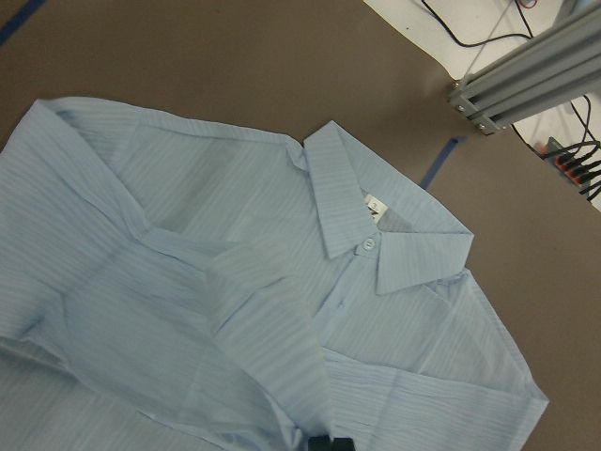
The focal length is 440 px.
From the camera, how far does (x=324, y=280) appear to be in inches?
17.32

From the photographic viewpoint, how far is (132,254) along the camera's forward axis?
386 millimetres

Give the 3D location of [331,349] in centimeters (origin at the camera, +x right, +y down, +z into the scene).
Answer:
(3.1, 12.2, 43.8)

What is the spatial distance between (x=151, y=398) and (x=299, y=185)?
23.7cm

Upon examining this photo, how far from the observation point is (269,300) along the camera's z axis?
0.194m

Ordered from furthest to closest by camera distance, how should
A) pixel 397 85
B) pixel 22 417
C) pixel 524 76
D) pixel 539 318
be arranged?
pixel 539 318
pixel 397 85
pixel 524 76
pixel 22 417

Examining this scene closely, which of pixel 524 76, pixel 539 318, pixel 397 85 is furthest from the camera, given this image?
pixel 539 318

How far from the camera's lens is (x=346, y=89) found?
459 mm

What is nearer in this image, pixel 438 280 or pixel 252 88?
pixel 252 88

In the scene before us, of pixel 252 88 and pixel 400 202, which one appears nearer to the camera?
pixel 252 88

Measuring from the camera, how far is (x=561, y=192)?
541 mm

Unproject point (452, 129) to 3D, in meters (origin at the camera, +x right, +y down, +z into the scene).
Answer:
(0.172, -0.113, 0.497)

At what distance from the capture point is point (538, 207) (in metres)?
0.529

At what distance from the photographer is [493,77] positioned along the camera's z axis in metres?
0.424

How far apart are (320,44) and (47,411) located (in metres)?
0.423

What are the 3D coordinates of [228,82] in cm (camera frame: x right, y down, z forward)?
(-7.0, -14.1, 42.2)

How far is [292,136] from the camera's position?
438 mm

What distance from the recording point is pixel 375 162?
46.3cm

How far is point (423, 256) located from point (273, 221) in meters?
0.171

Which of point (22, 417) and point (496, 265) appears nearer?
point (22, 417)

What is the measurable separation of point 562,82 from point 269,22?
284 millimetres

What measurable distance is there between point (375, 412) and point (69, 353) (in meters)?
0.294

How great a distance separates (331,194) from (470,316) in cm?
21.3
